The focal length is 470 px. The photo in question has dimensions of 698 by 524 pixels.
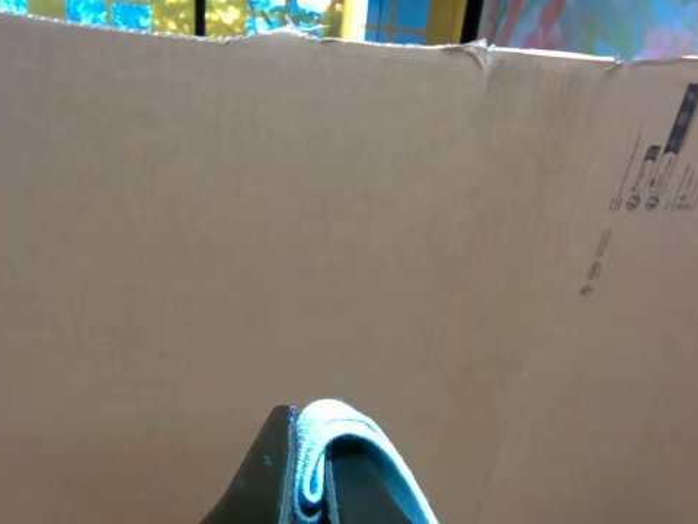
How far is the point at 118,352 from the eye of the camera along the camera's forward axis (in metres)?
0.402

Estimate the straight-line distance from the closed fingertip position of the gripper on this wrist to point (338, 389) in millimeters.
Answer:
406

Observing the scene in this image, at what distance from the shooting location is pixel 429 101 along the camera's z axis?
0.390 meters

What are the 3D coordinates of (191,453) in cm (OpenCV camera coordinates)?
(-16.4, 19.8, 47.6)

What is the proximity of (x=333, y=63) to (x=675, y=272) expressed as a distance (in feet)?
1.534

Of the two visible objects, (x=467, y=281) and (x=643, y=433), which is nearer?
(x=467, y=281)

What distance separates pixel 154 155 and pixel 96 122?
0.044 meters

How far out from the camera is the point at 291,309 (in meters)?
0.430

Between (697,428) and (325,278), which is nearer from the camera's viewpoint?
(325,278)

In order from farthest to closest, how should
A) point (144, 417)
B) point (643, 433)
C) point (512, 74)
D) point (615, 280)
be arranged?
point (643, 433) → point (615, 280) → point (144, 417) → point (512, 74)

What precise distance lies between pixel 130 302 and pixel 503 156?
1.153 feet

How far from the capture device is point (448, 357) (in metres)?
0.518

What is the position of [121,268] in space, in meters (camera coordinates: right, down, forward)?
(-0.185, 0.005, 0.369)

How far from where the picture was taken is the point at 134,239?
36.2 centimetres

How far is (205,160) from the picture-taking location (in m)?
0.353

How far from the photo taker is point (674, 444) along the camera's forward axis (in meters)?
0.699

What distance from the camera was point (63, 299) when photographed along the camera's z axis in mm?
369

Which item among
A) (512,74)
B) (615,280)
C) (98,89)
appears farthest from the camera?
(615,280)

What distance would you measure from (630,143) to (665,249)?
145 millimetres

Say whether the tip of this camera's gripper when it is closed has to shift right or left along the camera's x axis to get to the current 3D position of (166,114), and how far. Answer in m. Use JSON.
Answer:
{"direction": "left", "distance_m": 0.124}

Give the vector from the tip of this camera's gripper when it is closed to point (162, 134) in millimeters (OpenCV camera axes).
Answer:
(-129, -127, 242)

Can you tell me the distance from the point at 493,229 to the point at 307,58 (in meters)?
0.239

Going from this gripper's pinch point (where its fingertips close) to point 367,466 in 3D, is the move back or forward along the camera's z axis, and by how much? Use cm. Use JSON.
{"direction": "back", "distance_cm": 2.6}

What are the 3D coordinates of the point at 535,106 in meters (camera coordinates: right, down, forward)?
(0.162, -0.136, 0.426)

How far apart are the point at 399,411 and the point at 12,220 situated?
415mm

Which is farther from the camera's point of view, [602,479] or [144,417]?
[602,479]

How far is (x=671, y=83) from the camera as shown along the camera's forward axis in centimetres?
46.4
